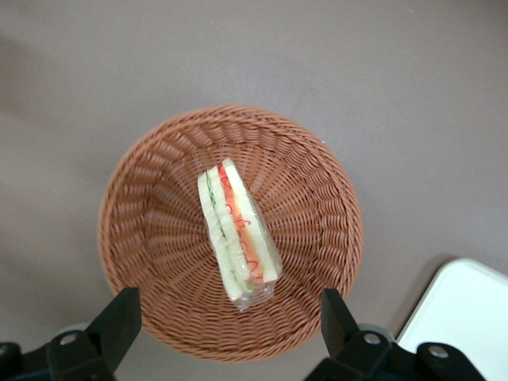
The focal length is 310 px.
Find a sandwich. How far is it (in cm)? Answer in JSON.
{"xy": [239, 233], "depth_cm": 28.8}
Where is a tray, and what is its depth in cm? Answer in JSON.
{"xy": [468, 318], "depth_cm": 40.7}
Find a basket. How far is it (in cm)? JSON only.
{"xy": [144, 206], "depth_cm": 37.2}
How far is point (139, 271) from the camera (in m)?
0.373
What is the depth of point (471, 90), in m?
0.370
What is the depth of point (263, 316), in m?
0.385
